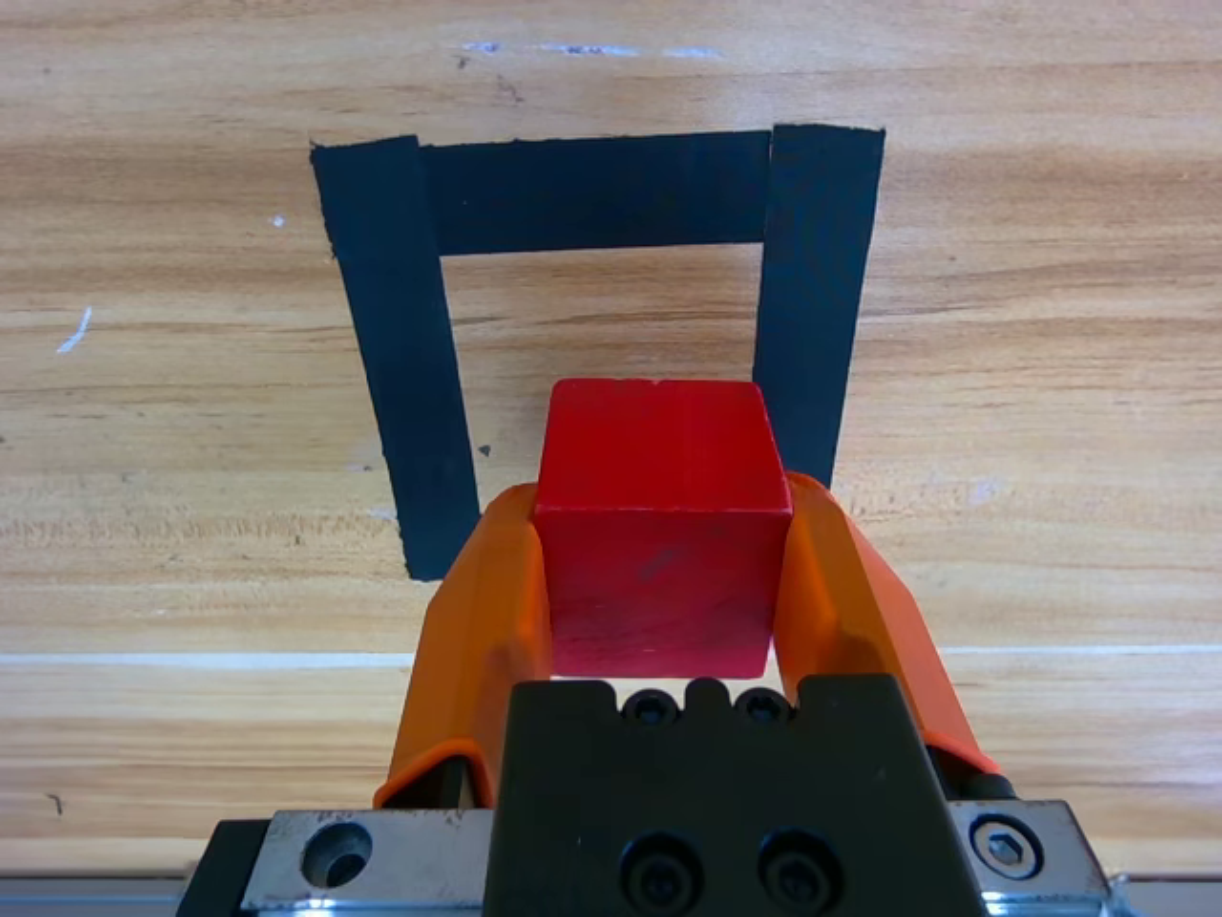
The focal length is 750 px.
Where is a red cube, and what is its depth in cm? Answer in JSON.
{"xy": [663, 511], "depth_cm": 11.4}
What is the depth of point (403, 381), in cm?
16.0
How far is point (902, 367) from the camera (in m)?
0.156
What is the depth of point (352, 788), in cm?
24.0
